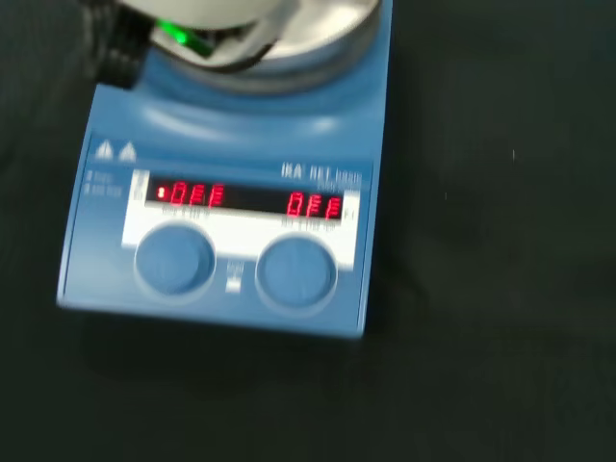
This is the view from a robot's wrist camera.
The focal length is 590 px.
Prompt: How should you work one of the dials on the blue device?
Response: Grip its rim and turn gently.

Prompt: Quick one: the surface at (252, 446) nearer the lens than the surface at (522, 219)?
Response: Yep.

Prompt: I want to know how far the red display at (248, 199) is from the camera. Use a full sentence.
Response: The red display at (248, 199) lies at roughly 30.4 cm from the camera.

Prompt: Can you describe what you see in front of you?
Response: I see a blue piece of lab equipment with two round knobs and glowing red readouts on its front panel. Part of a metallic, rounded object and a small green light are visible at the top, over the device. The surroundings are dark and mostly empty, and the image is a little blurry.

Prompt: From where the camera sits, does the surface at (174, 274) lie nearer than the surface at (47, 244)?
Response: Yep.

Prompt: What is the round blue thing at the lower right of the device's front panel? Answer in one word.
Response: Knob

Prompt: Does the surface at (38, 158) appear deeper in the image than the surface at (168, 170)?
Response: Yep.

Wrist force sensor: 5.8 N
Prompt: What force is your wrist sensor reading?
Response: My wrist force sensor reads 5.8 N.

